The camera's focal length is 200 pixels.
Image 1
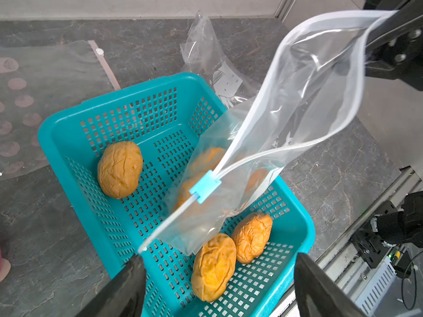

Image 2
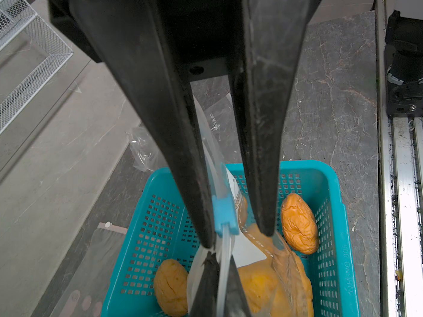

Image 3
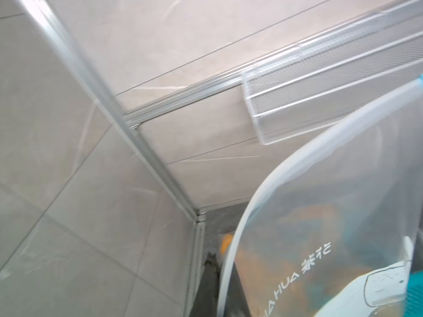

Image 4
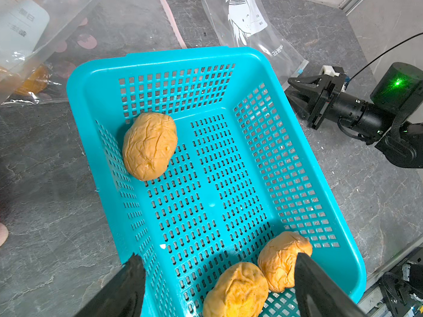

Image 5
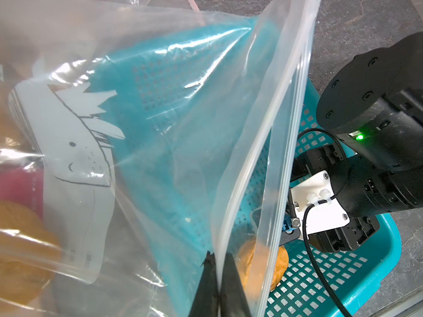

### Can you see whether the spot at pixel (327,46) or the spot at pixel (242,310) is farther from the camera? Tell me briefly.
The spot at pixel (327,46) is more distant.

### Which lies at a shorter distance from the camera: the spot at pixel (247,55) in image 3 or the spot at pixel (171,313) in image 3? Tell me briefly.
The spot at pixel (247,55) in image 3 is closer.

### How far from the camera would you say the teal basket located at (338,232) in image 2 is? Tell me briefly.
The depth is 0.237 m.

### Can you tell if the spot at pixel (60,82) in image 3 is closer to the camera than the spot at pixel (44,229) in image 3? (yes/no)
No.

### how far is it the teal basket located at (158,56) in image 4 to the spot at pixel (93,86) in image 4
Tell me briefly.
roughly 0.077 m

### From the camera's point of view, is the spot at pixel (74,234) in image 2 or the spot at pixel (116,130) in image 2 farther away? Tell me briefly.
The spot at pixel (116,130) in image 2, it's more distant.

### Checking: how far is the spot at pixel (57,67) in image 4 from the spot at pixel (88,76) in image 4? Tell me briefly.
Roughly 0.142 m in a straight line.

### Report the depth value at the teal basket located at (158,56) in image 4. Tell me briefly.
The depth is 0.236 m.

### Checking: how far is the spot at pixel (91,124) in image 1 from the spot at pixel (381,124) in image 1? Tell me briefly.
Roughly 0.857 m in a straight line.

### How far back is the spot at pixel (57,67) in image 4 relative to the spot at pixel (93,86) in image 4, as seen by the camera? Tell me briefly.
0.081 m more distance.

